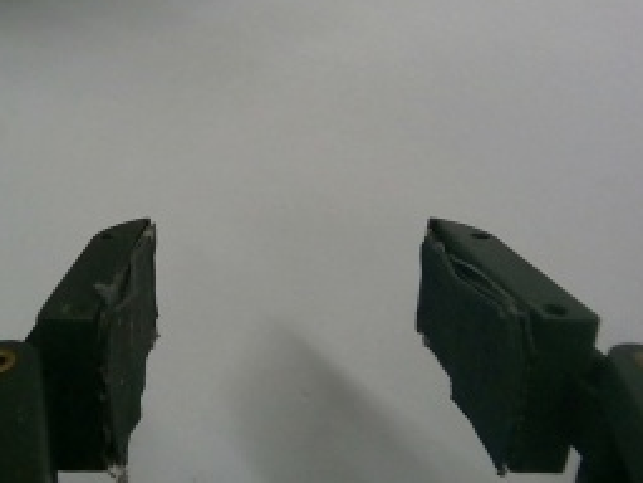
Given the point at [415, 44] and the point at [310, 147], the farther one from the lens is the point at [415, 44].
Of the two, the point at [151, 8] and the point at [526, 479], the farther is the point at [151, 8].
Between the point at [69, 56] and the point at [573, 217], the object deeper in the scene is the point at [69, 56].
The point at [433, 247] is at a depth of 9.6 centimeters.
